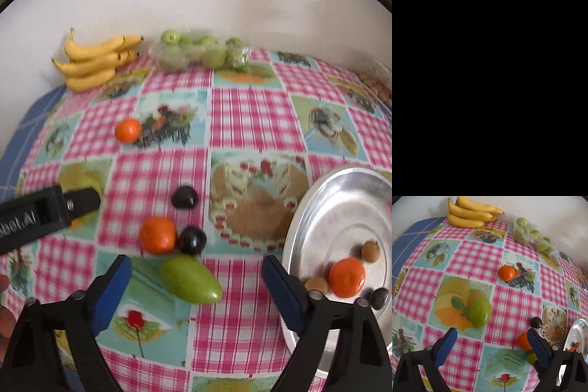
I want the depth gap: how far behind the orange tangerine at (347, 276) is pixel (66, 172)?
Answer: 129 millimetres
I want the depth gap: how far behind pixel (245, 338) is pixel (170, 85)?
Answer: 144 millimetres
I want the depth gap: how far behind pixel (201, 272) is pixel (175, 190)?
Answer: 43 millimetres
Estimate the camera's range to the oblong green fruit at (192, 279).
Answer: 134 millimetres
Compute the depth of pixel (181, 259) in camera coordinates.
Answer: 144 millimetres
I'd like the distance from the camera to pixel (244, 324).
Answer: 137 millimetres
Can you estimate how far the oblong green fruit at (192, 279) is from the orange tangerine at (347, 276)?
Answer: 140 millimetres
